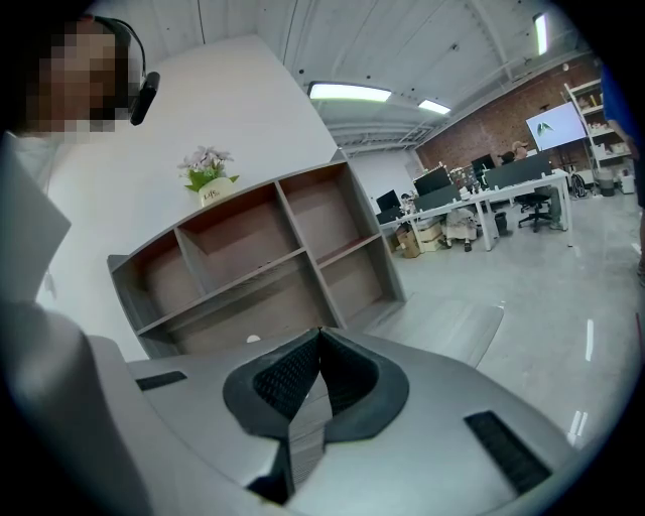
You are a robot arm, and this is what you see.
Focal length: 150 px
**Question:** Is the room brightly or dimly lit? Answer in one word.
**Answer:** Brightly

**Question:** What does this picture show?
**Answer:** A wide, tilted view of an office-like room, with a black gripper in front of a mostly empty shelf unit, flowers on top of it, and desks with monitors in the background.

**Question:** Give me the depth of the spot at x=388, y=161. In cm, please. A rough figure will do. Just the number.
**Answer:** 415

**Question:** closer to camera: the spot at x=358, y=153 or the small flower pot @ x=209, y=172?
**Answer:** small flower pot @ x=209, y=172

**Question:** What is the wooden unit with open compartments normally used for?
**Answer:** Storing or displaying things

